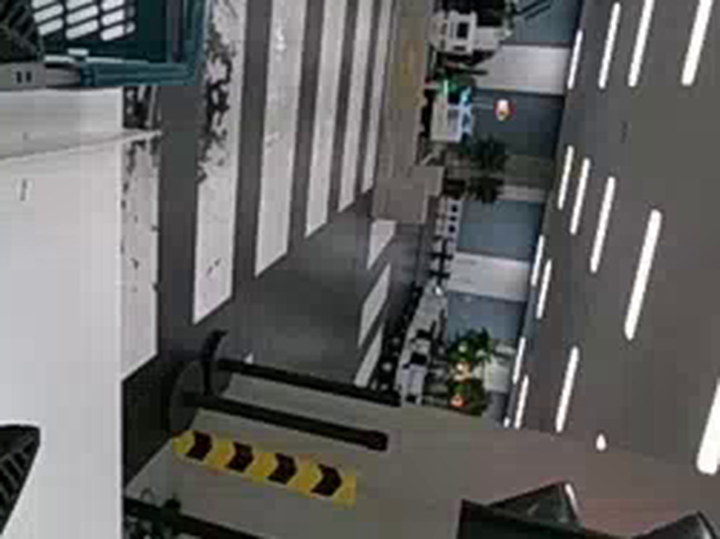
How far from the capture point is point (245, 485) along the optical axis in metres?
2.64

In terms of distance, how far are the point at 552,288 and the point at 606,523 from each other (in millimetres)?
9678

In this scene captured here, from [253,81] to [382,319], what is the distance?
22.073ft

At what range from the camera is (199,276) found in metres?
2.62

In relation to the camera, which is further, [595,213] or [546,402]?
[546,402]

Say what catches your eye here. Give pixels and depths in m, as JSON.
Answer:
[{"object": "crate", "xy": [162, 73], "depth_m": 0.344}]

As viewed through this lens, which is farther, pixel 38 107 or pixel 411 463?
pixel 411 463

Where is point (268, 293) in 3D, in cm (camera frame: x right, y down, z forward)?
(-54.4, 14.2, 361.3)

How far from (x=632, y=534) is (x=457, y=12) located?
752.0 centimetres

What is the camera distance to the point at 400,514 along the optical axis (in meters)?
2.53

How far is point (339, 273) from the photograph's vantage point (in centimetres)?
560.5

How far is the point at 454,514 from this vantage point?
8.172 feet

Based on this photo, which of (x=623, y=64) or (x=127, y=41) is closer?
(x=127, y=41)

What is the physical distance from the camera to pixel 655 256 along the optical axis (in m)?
6.05

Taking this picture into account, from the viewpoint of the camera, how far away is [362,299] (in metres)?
7.05

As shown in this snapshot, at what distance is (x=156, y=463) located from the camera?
2505 mm

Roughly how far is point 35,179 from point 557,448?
115.43 inches

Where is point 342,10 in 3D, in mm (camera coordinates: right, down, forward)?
(-123, -1772, 4187)
